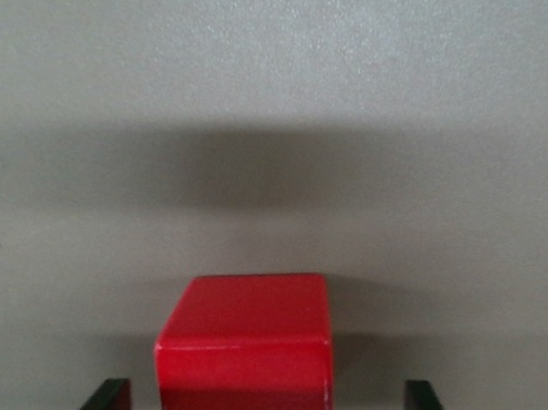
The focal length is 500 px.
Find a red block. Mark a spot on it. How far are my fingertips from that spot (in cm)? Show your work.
Where the fingertips would meet: pixel (268, 394), depth ≈ 16.4 cm
Red block: pixel (242, 345), depth ≈ 12.9 cm
Ahead = object depth - fingertip depth = 12.9 - 16.4 = -3.5 cm
Right of the fingertips ≈ -0.5 cm
Down from the fingertips ≈ -2.6 cm
Distance = sqrt(ahead^2 + right^2 + down^2) = sqrt((-3.5)^2 + (-0.5)^2 + (-2.6)^2) = 4.4 cm
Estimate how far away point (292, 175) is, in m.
0.166
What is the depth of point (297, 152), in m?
0.164
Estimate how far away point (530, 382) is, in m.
0.185
